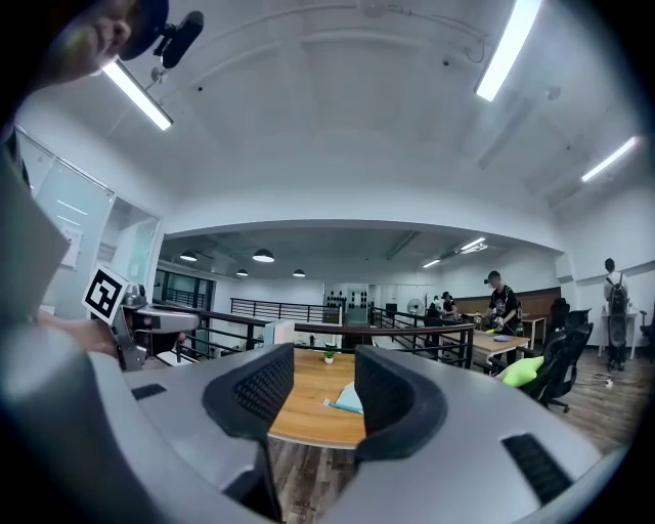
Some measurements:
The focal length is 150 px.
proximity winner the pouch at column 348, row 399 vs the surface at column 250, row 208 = the pouch at column 348, row 399
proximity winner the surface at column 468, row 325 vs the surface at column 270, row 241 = the surface at column 468, row 325
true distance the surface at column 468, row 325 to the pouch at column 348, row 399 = 1.60 metres
